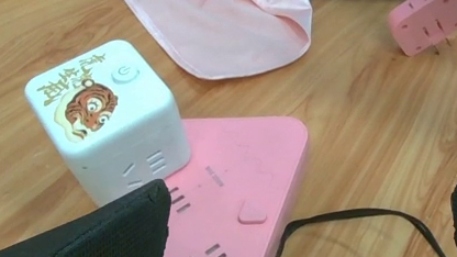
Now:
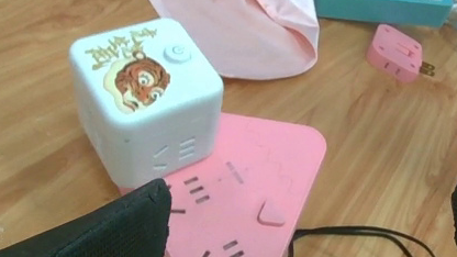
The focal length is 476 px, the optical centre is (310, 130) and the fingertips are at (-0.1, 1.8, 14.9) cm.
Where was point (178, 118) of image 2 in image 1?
[132, 137]
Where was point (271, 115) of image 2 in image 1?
[262, 109]
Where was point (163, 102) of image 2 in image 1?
[111, 125]
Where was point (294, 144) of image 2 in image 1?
[274, 137]
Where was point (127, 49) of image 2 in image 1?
[77, 79]
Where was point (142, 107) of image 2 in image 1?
[90, 134]
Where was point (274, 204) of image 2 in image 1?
[254, 202]
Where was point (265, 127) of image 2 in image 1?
[243, 126]
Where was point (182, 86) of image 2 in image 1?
[130, 105]
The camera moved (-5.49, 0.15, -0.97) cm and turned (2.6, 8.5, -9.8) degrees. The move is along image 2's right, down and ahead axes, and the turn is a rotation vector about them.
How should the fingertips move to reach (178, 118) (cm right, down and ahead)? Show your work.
Same point in image 1: (132, 137)
Lens distortion: small
Corrected for the turn = (132, 137) rotated by (-2.6, -8.5, 9.8) degrees = (46, 121)
Disparity in x = 46 − 178 = -132 px
Pixels from centre = 46 − 310 = -264 px
Depth = (focal length × move right − pixels from centre × move ahead) / disparity = (476 × (-5.49) − (-264) × (-0.97)) / (-132) = (-2613.24 − 256.08) / (-132) = -2869.32 / (-132) = 21.7 cm
Right of the camera = (x − centre x) × depth / focal length = (178 − 310) × 21.7 / 476 = -6.0 cm
Down from the camera = (y − centre y) × depth / focal length = (118 − 130) × 21.7 / 476 = -0.5 cm
Offset = (right, down, depth) − fingertips = (-6.0, -0.5, 21.7) − (-0.1, 1.8, 14.9) = (-5.9, -2.3, 6.8) cm
Between the fingers? no
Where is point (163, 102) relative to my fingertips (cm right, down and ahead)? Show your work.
Same point in image 1: (111, 125)
Lens distortion: small
Corrected for the turn = (111, 125) rotated by (-2.6, -8.5, 9.8) degrees = (25, 104)
Disparity in x = 25 − 163 = -138 px
Pixels from centre = 25 − 310 = -285 px
Depth = (focal length × move right − pixels from centre × move ahead) / disparity = (476 × (-5.49) − (-285) × (-0.97)) / (-138) = (-2613.24 − 276.45) / (-138) = -2889.69 / (-138) = 20.9 cm
Right of the camera = (x − centre x) × depth / focal length = (163 − 310) × 20.9 / 476 = -6.5 cm
Down from the camera = (y − centre y) × depth / focal length = (102 − 130) × 20.9 / 476 = -1.2 cm
Offset = (right, down, depth) − fingertips = (-6.5, -1.2, 20.9) − (-0.1, 1.8, 14.9) = (-6.4, -3.0, 6.0) cm
Between the fingers? no
